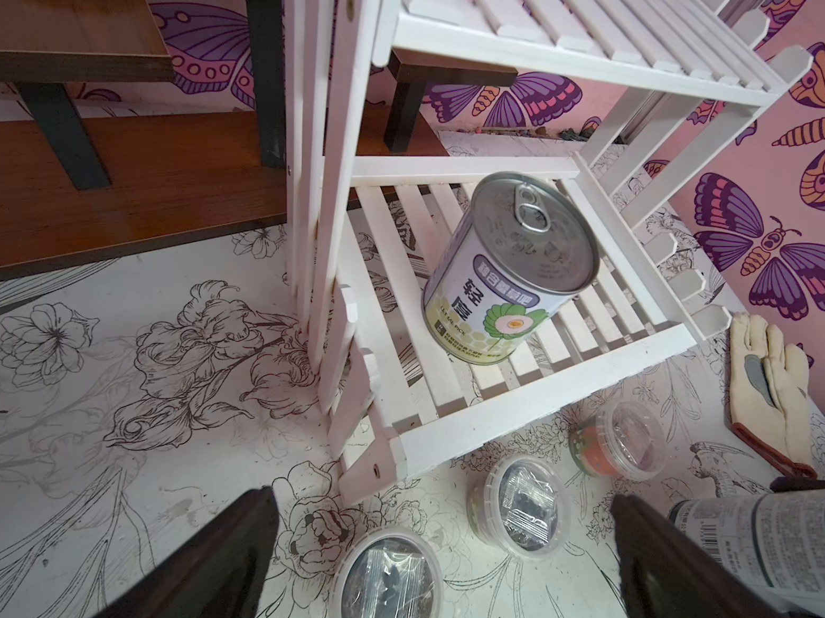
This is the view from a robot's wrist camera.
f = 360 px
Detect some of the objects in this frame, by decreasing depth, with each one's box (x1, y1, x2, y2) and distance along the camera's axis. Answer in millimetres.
- clear plastic container: [569, 400, 667, 481]; 329 mm
- clear plastic container: [467, 455, 570, 560]; 268 mm
- white wooden shelf rack: [285, 0, 811, 504]; 197 mm
- tin can: [424, 172, 600, 365]; 173 mm

